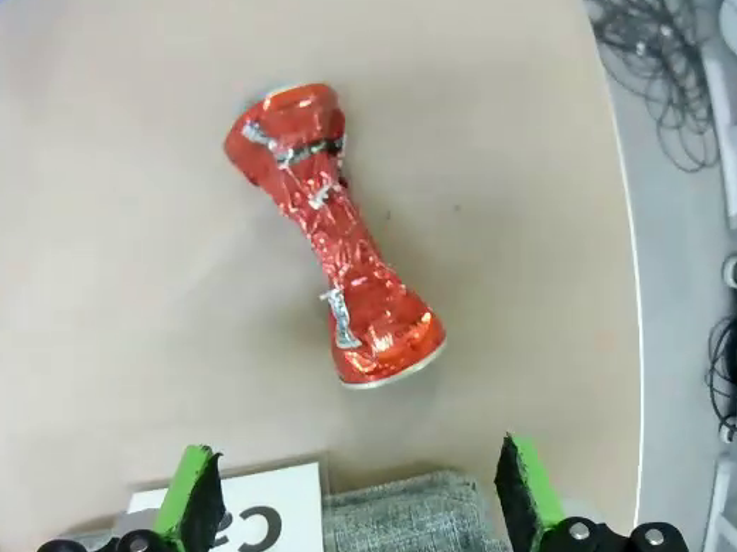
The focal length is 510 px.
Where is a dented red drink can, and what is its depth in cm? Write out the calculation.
Pixel: (334, 238)
Opposite edges: (267, 95), (398, 378)
Size in pixels = √((398 - 267)² + (378 - 95)²) = 312 px
Actual size ≈ 12.2 cm
Distance from the camera = focal length · actual size / size in pixels = 510 · 12.2 / 312 = 19.9 cm
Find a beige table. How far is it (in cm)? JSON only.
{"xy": [64, 280], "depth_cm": 24.2}
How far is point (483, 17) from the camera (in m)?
0.217
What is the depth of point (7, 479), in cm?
27.1
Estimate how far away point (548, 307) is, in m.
0.254
